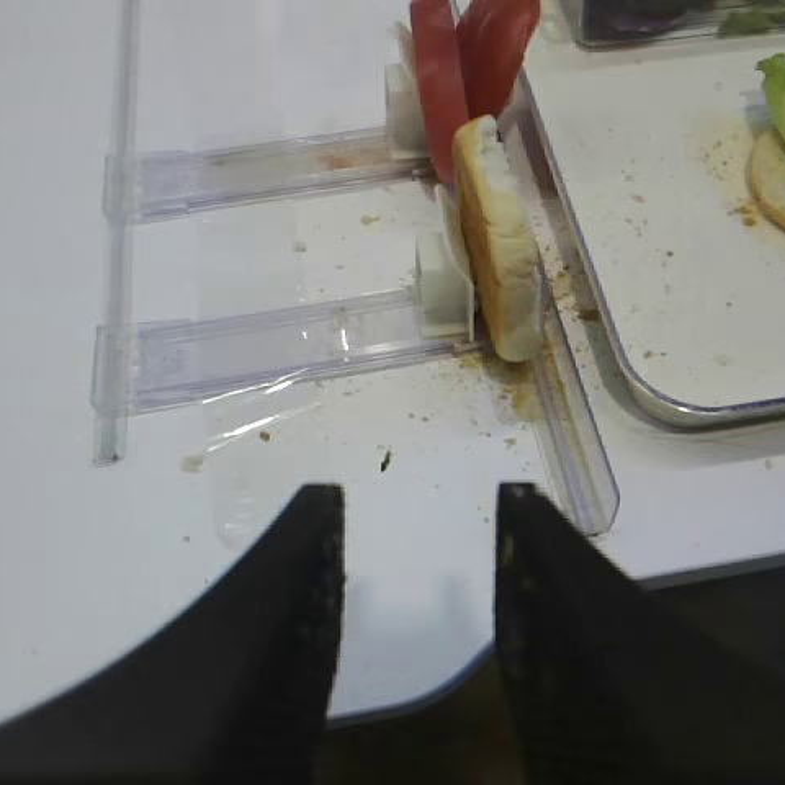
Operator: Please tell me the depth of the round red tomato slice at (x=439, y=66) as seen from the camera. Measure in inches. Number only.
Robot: 12.5
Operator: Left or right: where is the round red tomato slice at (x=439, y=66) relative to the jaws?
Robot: right
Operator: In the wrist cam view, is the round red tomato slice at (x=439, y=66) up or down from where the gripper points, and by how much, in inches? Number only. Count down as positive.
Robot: -2.4
